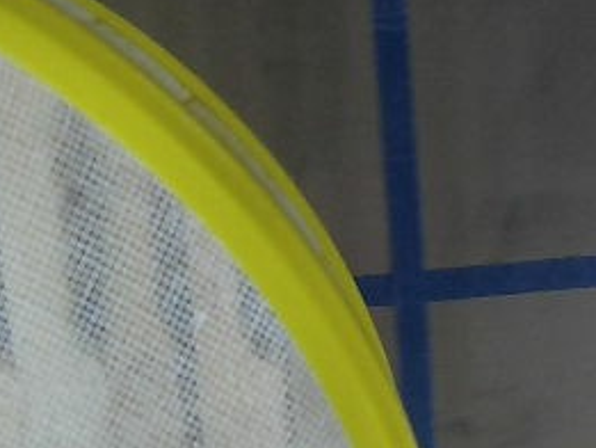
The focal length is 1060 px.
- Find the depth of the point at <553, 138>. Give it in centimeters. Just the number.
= 30.6
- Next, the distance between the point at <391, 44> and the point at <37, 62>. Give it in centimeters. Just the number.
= 18.6
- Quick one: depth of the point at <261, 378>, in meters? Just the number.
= 0.166
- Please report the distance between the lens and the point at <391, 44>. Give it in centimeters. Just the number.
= 29.9
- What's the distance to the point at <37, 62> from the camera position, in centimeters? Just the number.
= 12.4
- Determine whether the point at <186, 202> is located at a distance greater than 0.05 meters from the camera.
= Yep.
